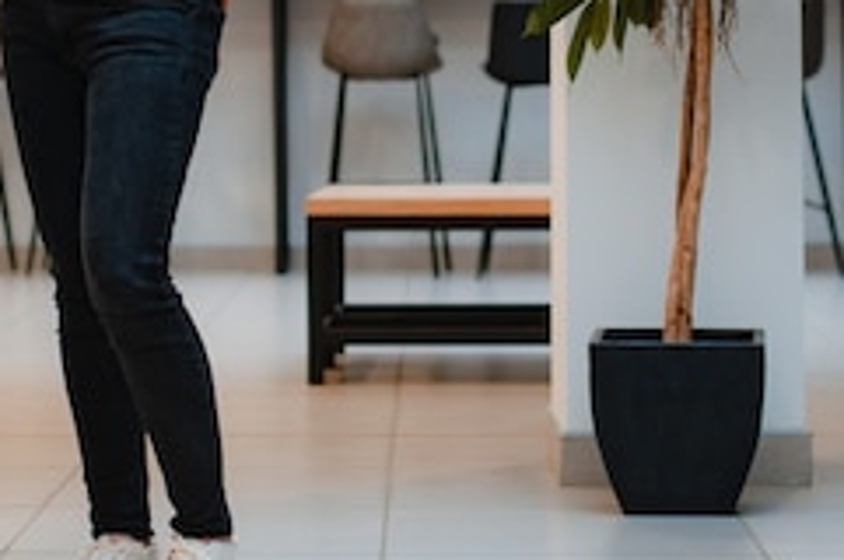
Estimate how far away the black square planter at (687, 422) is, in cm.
437.1
